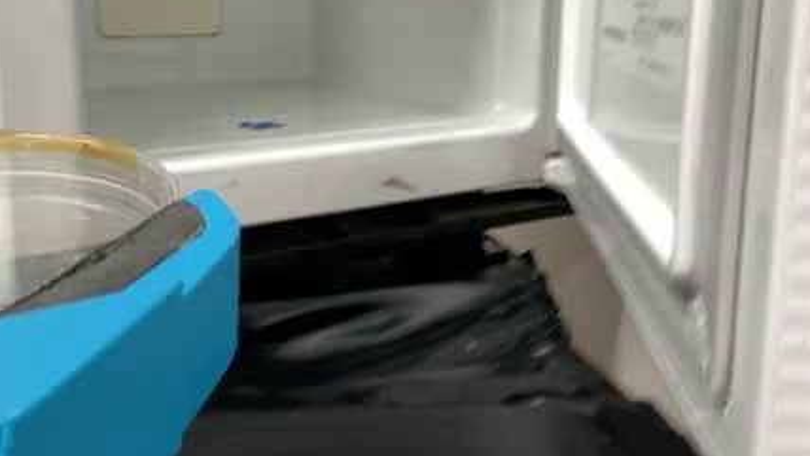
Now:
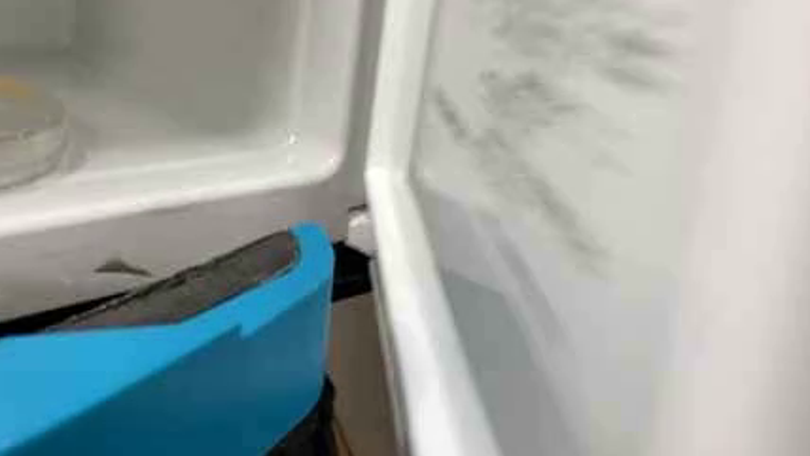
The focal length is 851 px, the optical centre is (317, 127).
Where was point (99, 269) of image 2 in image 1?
[384, 184]
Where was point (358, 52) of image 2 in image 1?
[543, 39]
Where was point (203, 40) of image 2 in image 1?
[421, 53]
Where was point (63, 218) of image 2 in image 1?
[362, 147]
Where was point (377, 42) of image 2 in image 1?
[557, 29]
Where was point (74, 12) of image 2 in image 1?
[313, 52]
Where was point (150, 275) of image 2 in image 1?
[415, 190]
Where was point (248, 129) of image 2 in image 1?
[463, 109]
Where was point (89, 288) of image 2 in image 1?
[379, 195]
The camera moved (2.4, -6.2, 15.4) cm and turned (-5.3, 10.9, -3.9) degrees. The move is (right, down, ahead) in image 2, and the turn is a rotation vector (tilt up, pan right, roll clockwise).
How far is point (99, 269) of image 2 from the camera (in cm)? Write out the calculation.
Match in image 1: (384, 184)
Lens distortion: small
Without the rotation = (384, 184) rotated by (5.3, -10.9, 3.9) degrees = (220, 104)
Parallax in y = 104 - 269 = -165 px
Pixels from centre = 104 - 127 = -23 px
Depth = (focal length × move down - pixels from centre × move ahead) / parallax = (851 × (-6.2) - (-23) × 15.4) / (-165) = (-5276.2 - (-354.2)) / (-165) = -4922 / (-165) = 29.8 cm
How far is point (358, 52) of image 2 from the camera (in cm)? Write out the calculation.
Match in image 1: (543, 39)
Lens distortion: small
Without the rotation = (543, 39) rotated by (5.3, -10.9, 3.9) degrees = (386, -28)
Parallax in y = -28 - 52 = -80 px
Pixels from centre = -28 - 127 = -155 px
Depth = (focal length × move down - pixels from centre × move ahead) / parallax = (851 × (-6.2) - (-155) × 15.4) / (-80) = (-5276.2 - (-2387)) / (-80) = -2889.2 / (-80) = 36.1 cm
